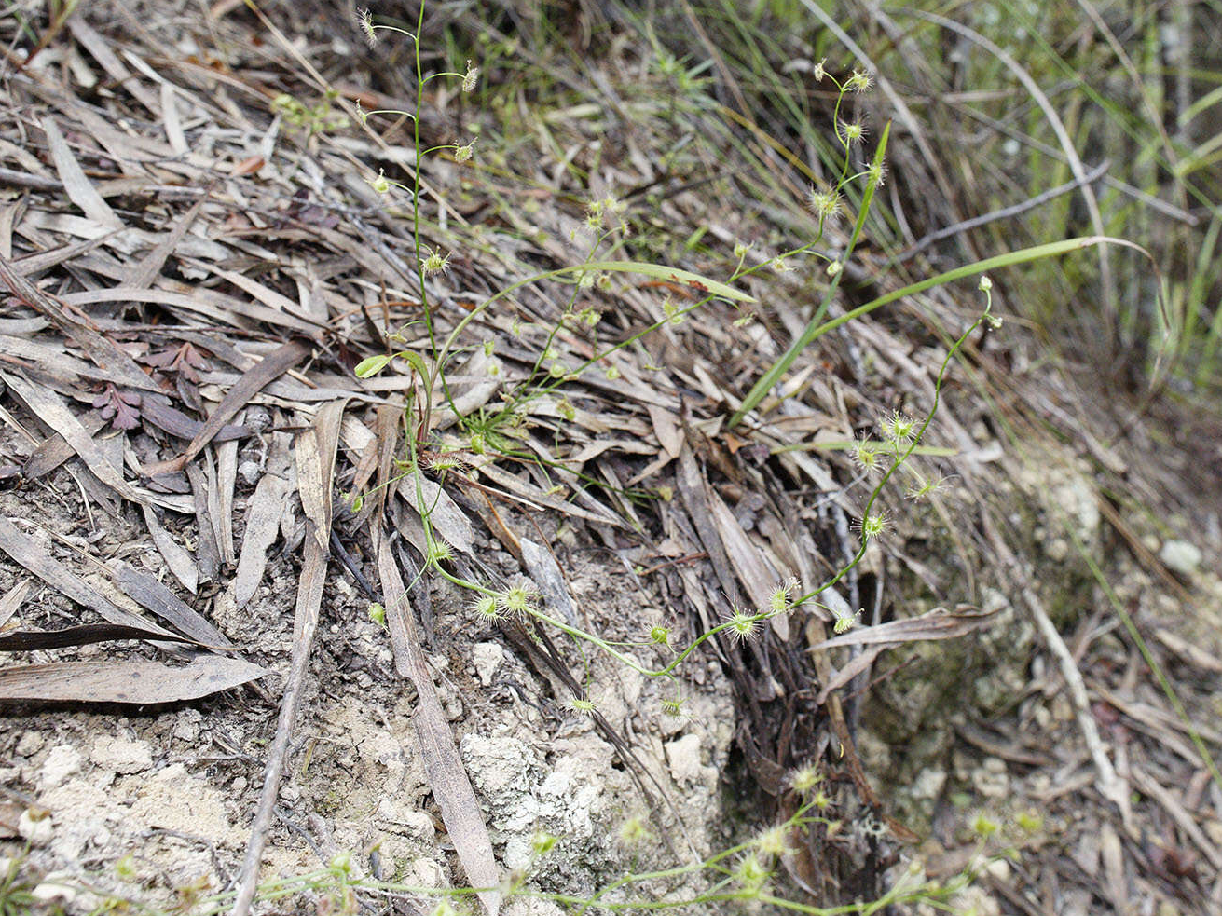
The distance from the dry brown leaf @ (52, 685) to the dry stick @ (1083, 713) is 0.527m.
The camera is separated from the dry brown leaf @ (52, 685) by 0.399m.
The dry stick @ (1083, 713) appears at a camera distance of 0.624m.
